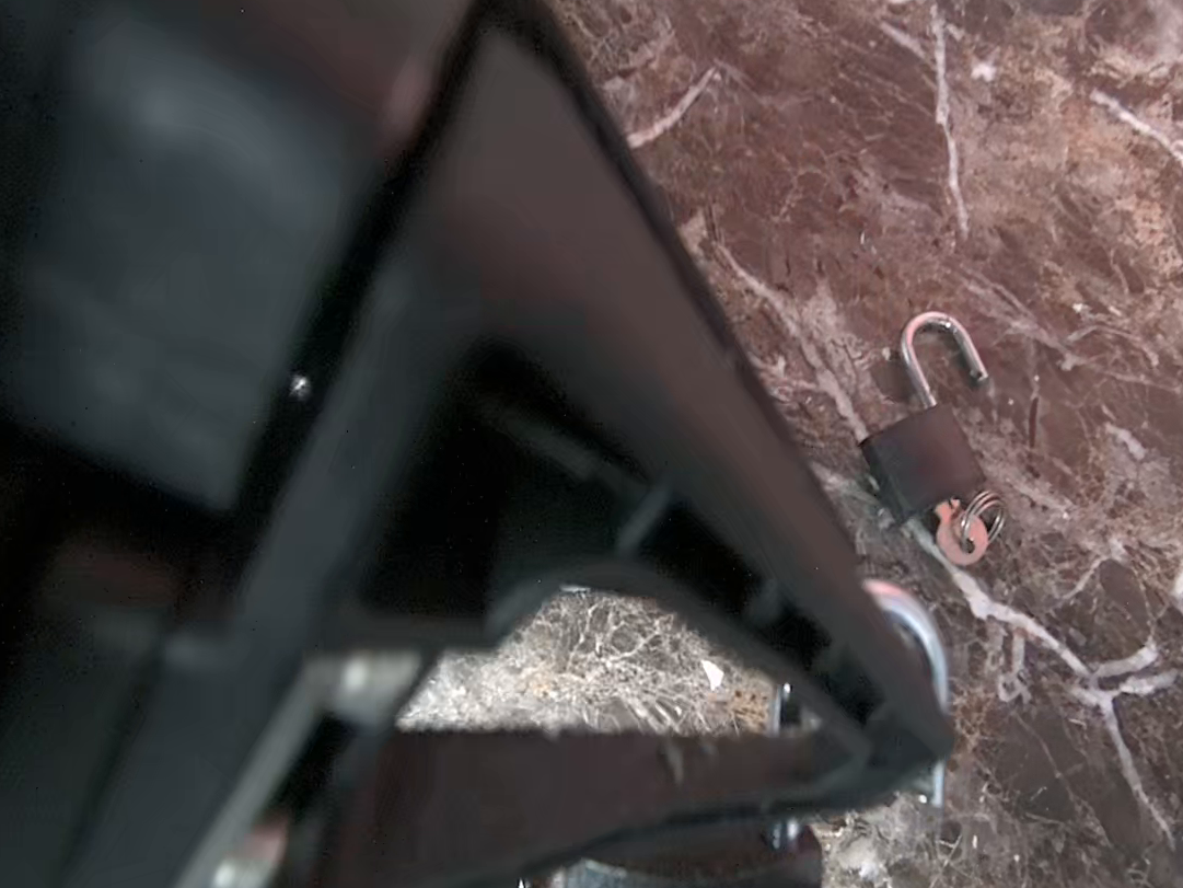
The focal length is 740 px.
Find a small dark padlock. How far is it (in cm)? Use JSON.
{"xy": [920, 457], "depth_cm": 23.4}
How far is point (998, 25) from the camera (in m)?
0.275
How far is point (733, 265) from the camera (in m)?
0.257
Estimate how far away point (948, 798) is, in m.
0.230
